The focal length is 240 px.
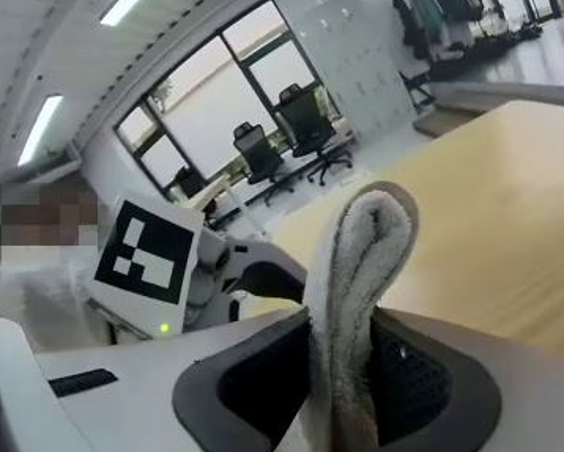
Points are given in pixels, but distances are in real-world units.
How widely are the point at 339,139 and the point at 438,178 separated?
3.094m

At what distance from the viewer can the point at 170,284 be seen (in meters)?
0.160

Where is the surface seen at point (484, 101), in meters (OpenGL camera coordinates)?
(1.687, 1.048, -1.370)

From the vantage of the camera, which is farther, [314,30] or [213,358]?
[314,30]

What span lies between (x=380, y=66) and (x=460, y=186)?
2908mm

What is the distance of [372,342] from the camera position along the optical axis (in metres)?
0.088

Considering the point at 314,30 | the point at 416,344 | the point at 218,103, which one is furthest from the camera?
the point at 218,103

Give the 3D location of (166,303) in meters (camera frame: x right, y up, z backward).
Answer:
(-0.076, -0.050, -0.154)

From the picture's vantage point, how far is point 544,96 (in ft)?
2.773

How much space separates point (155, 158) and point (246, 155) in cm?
196.3

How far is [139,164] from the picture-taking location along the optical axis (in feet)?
14.018

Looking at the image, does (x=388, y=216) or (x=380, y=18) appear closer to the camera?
(x=388, y=216)

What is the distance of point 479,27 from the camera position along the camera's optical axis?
6.271 ft

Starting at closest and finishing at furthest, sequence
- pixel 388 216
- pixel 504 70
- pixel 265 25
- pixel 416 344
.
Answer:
pixel 416 344
pixel 388 216
pixel 504 70
pixel 265 25

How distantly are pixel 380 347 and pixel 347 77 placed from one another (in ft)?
10.183

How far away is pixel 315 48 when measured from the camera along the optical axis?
7.710 ft

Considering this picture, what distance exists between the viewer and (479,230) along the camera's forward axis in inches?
7.76

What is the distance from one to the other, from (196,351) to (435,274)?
0.707 feet

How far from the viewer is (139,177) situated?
4.235 meters

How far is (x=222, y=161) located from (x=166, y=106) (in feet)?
4.443

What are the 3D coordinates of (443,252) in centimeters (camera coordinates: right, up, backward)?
(16.6, -3.3, -21.3)

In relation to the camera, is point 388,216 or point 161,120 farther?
point 161,120

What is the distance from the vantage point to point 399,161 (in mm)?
428
